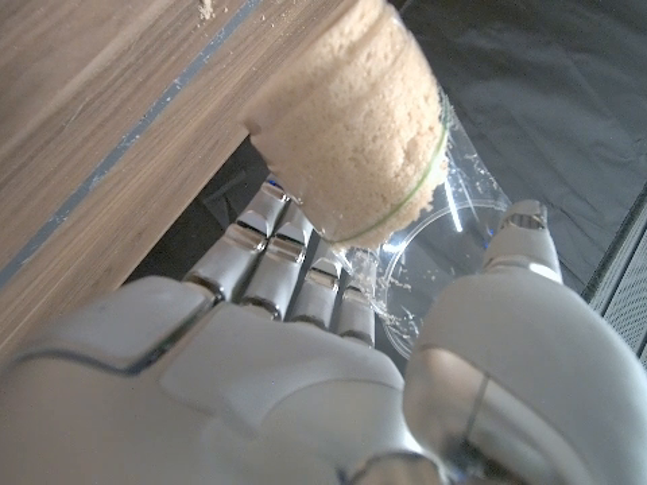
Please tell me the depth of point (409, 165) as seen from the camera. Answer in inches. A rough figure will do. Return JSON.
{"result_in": 4}

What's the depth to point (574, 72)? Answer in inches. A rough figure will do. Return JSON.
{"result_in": 28}

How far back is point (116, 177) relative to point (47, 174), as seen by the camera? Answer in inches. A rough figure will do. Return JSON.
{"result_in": 3}

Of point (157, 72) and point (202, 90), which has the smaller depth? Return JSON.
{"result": "point (157, 72)"}

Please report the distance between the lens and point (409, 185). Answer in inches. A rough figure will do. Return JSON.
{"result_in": 4}

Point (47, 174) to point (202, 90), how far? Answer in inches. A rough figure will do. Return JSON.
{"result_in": 7}

